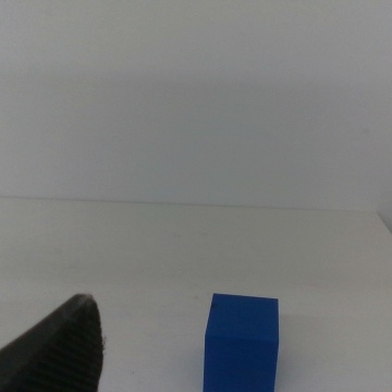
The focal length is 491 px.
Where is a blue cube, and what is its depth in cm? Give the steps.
Position in the image: (243, 340)
Endpoints: (205, 342), (278, 344)
Apparent span = √((278 − 205)² + (344 − 342)²) = 73 px
Real span ≈ 4.8 cm
Distance = focal length × real span ÷ apparent span = 491 × 4.8 ÷ 73 = 32.3 cm
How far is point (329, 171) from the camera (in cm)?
64.7
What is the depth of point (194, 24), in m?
0.58
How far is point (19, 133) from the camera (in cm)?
63.2
